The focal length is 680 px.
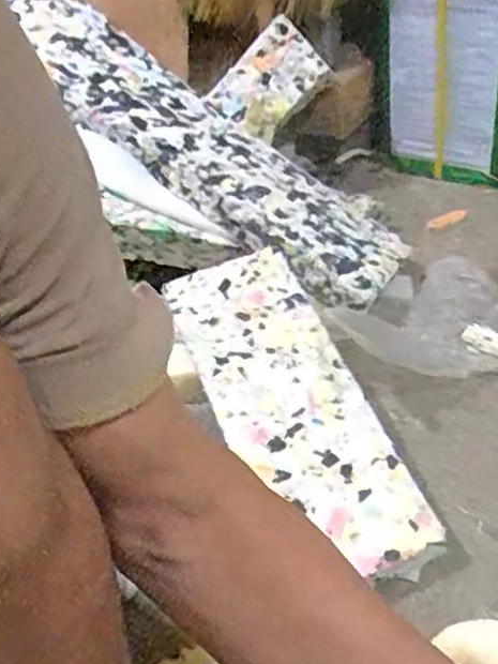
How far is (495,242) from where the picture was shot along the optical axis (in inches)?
38.26

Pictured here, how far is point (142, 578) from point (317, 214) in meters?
0.62

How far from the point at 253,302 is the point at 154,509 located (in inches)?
18.42

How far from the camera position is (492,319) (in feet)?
2.67

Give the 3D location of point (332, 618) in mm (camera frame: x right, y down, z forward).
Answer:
(38, 131, 304)

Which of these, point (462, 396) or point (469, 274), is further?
point (469, 274)

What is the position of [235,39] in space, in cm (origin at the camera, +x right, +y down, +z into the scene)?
(-1.6, -45.6, 110.2)

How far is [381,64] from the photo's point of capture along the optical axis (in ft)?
3.65

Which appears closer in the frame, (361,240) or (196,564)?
(196,564)

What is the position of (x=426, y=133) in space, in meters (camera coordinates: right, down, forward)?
(0.303, -0.336, 1.138)

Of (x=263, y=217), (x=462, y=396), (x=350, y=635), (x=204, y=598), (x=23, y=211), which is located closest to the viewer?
(x=23, y=211)

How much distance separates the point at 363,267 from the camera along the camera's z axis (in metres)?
0.86

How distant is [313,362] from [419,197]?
1.717 ft

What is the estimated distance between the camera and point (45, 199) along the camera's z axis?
0.26 m

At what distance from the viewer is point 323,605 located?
30.8 centimetres

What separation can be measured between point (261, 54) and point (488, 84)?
1.144 ft

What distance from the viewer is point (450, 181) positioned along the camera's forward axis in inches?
44.85

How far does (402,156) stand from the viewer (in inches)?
46.62

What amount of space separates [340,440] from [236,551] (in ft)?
1.10

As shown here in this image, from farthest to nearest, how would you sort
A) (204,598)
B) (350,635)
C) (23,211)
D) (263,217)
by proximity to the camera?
(263,217), (204,598), (350,635), (23,211)

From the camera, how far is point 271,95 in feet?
3.39

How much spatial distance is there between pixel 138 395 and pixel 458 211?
0.88 meters
